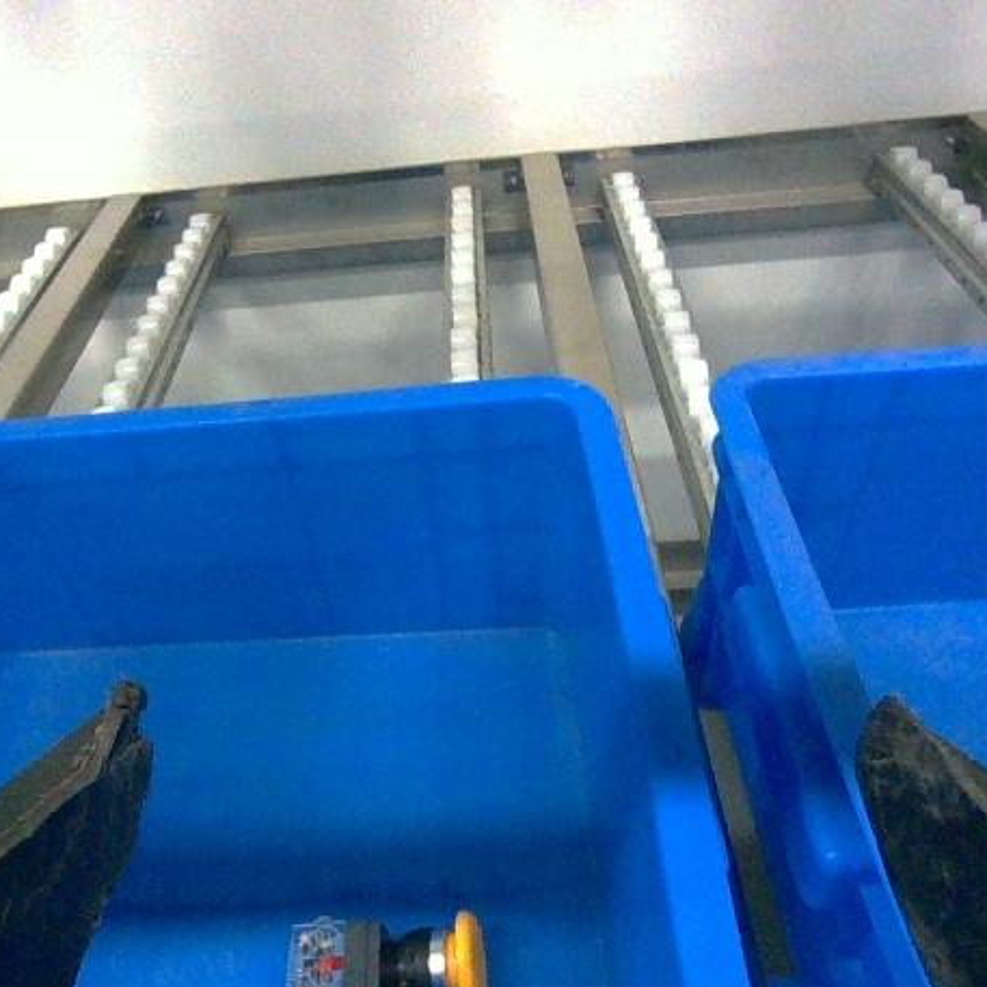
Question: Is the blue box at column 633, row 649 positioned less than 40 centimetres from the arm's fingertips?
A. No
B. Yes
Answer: B

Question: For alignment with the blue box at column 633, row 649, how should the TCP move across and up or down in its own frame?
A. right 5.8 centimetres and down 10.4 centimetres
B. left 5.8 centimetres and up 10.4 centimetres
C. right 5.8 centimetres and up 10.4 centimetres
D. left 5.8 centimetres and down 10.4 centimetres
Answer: A

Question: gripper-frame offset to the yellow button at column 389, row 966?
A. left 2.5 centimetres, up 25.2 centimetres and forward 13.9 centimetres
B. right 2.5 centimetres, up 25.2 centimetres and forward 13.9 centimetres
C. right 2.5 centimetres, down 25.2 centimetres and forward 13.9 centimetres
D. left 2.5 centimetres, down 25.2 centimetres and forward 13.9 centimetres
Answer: D

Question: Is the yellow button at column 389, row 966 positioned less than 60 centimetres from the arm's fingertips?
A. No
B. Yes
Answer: B

